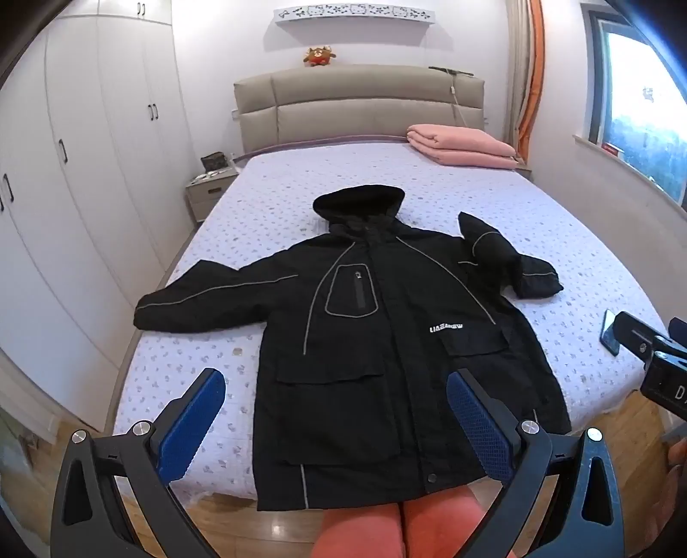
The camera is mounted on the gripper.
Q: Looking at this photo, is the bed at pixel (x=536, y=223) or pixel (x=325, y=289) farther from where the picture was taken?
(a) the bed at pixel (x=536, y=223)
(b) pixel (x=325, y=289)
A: (a) the bed at pixel (x=536, y=223)
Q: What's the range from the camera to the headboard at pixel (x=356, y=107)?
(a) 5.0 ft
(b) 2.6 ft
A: (a) 5.0 ft
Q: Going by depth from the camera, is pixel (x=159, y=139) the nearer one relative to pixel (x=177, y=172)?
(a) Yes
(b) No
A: (a) Yes
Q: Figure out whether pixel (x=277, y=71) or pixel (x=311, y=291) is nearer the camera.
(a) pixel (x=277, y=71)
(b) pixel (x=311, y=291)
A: (b) pixel (x=311, y=291)
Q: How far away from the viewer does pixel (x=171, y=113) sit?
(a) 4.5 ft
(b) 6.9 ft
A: (a) 4.5 ft
